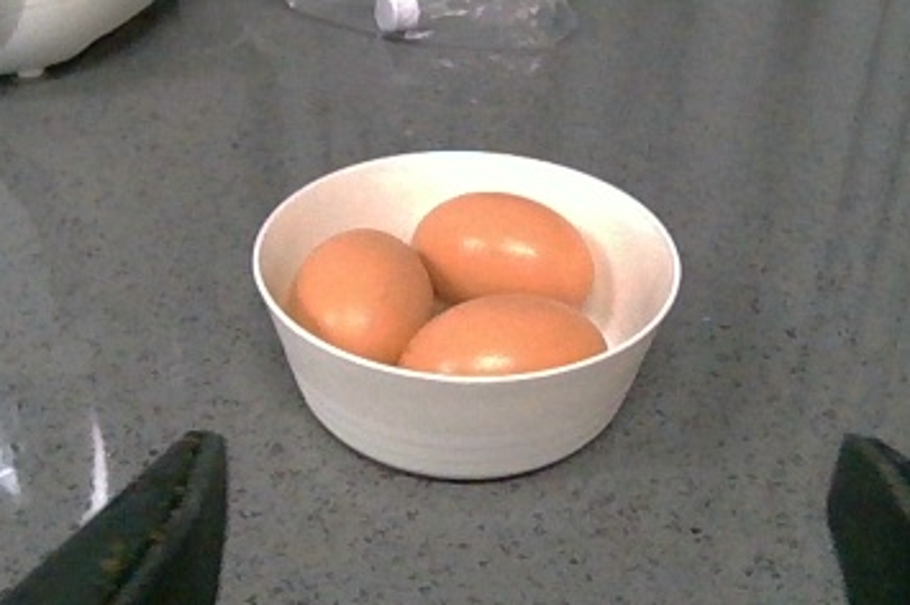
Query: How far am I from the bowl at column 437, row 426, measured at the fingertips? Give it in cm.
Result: Close to 15.2 centimetres.
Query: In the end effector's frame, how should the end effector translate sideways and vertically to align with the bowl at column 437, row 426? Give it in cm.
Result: Go 0.7 centimetres to the left and 9.6 centimetres down.
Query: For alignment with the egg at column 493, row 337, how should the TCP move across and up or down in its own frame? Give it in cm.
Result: To line the gripper up with the egg at column 493, row 337 in its own frame, it should move 0.7 centimetres to the right and 8.0 centimetres down.
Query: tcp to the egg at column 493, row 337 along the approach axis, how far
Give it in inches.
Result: Approx. 5.2 inches.
